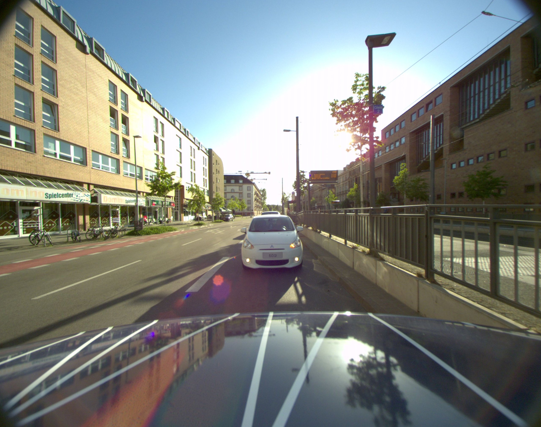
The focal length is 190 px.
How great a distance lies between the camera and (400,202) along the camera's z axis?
134 feet

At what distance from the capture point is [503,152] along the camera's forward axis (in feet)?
77.0

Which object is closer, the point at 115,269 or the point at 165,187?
the point at 115,269

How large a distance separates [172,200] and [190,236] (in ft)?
68.7

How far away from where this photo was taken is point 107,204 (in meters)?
19.9

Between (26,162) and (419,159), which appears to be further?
(419,159)

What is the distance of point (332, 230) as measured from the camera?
252 inches

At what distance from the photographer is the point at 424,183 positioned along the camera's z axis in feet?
103

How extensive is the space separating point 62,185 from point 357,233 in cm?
2296

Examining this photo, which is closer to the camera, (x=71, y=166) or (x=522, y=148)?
(x=71, y=166)

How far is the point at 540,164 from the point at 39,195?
44.3 meters

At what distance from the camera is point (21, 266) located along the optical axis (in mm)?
7269

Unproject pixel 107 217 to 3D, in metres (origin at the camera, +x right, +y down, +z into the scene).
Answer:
(-18.05, 0.45, 21.46)

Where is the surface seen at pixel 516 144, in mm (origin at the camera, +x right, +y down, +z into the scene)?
(27078, -7593, 21072)

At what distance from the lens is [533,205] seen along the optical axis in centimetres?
1969

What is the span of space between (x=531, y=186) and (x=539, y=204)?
10.3 ft

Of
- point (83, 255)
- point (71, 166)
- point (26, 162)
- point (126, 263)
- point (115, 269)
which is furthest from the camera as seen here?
point (71, 166)

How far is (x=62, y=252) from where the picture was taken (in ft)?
32.3

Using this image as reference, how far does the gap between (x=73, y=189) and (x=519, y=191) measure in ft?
149

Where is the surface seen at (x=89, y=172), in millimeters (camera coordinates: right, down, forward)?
(-17252, -3935, 18541)

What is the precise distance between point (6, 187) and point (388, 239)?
2103 centimetres

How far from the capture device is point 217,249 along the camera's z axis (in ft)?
30.1

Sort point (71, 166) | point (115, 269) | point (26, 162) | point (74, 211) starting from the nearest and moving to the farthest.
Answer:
point (115, 269) < point (26, 162) < point (71, 166) < point (74, 211)
